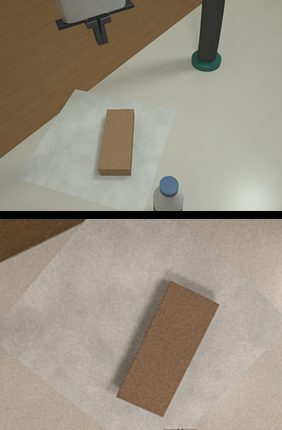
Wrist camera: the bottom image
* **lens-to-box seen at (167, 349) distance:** 41.4cm
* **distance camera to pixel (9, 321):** 46.0cm
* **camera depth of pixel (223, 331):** 43.4cm
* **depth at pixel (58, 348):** 46.0cm
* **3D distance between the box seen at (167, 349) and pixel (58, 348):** 15.4cm
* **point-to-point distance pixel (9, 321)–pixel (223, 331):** 29.3cm
